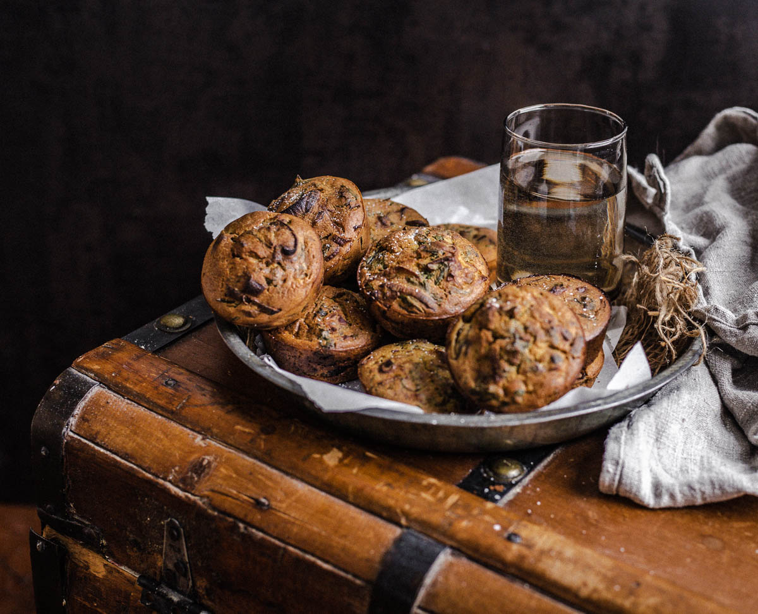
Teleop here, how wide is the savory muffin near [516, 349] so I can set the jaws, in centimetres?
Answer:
7 centimetres wide.
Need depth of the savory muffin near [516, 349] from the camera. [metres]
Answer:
About 0.56 metres from the camera.
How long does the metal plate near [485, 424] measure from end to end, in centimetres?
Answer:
About 24 centimetres.
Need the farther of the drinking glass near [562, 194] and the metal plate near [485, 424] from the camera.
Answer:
Looks like the drinking glass.
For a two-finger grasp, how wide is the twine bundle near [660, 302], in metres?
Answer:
It's about 0.05 metres across.
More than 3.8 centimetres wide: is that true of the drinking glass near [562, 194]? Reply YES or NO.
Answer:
YES
